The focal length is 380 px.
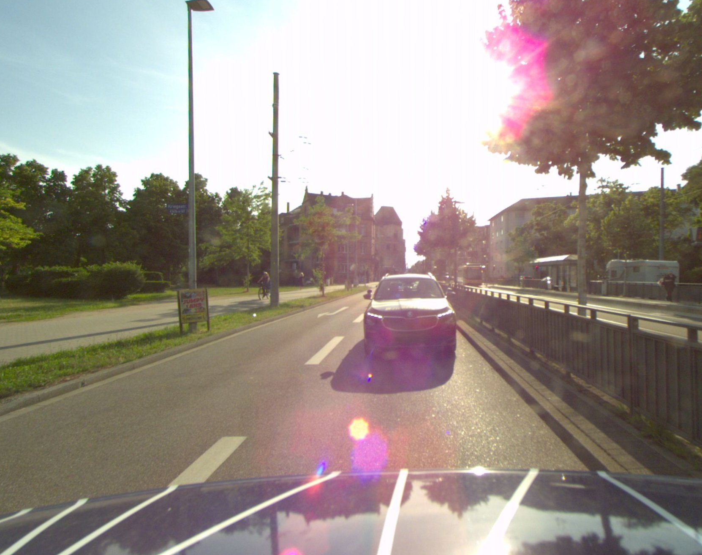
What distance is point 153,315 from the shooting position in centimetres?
1593

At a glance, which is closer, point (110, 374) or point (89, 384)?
point (89, 384)

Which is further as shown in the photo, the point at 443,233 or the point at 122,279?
the point at 122,279

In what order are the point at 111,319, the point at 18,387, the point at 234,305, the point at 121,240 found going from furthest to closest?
the point at 121,240 → the point at 234,305 → the point at 111,319 → the point at 18,387

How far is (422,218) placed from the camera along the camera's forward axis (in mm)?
23292

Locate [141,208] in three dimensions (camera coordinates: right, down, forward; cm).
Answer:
(-2074, -702, 4271)

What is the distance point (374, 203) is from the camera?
7850 centimetres

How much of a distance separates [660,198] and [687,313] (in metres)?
30.5

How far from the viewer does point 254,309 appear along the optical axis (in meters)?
18.8

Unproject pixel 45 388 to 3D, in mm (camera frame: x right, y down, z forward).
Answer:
(-4440, 1650, 6436)

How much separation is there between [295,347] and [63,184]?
124 feet

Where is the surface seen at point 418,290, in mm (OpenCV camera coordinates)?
(1665, 300, 8989)

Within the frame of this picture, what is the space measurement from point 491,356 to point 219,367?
16.4 ft

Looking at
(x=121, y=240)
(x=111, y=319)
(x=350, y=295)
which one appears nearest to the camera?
(x=111, y=319)

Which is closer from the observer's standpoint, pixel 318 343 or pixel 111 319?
pixel 318 343

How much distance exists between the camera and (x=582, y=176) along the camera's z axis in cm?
493

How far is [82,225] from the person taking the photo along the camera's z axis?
38.7 m

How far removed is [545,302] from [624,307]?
17.0ft

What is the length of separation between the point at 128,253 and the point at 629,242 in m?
41.5

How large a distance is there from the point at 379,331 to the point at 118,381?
430cm

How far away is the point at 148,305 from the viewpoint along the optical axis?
21073mm

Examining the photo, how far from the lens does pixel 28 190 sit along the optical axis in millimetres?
34832

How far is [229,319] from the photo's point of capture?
1458cm
